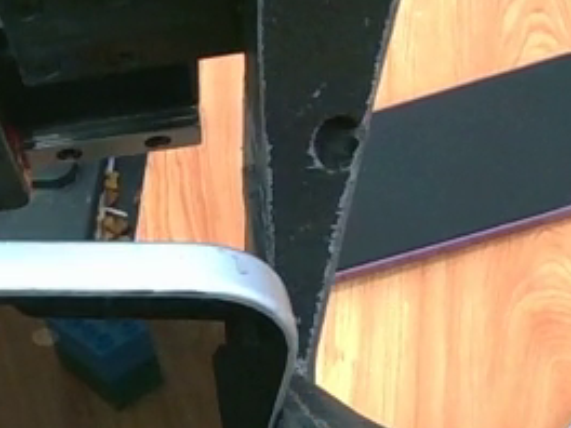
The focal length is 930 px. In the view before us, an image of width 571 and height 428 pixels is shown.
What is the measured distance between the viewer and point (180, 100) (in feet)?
0.652

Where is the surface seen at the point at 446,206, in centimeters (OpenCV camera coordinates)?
(6.2, -0.3, 40.6)

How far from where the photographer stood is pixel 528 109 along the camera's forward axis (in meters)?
0.429

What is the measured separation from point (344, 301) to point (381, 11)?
0.265 meters

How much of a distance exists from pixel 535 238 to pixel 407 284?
0.052 metres

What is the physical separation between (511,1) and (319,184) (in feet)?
1.115

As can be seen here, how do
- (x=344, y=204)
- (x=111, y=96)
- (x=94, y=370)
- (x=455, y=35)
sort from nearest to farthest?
(x=94, y=370), (x=344, y=204), (x=111, y=96), (x=455, y=35)

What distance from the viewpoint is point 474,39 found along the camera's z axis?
457 mm

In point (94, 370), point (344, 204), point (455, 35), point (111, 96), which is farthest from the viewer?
point (455, 35)

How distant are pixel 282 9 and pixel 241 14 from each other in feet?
0.060

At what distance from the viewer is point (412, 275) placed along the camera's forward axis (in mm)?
397

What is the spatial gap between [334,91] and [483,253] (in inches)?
10.54

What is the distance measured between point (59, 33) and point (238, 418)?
0.240 feet

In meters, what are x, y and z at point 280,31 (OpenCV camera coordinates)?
(-0.001, -0.025, 0.135)

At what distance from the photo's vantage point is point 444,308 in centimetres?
39.0

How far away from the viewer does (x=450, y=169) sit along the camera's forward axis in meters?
0.414

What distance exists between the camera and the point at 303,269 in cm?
16.1

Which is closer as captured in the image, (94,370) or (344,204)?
(94,370)

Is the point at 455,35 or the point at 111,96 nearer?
the point at 111,96

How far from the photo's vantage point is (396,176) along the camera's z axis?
0.415 metres

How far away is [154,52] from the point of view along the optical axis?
159mm

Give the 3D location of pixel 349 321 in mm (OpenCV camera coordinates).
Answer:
(23, 43, 389)

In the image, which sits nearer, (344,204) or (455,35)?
(344,204)
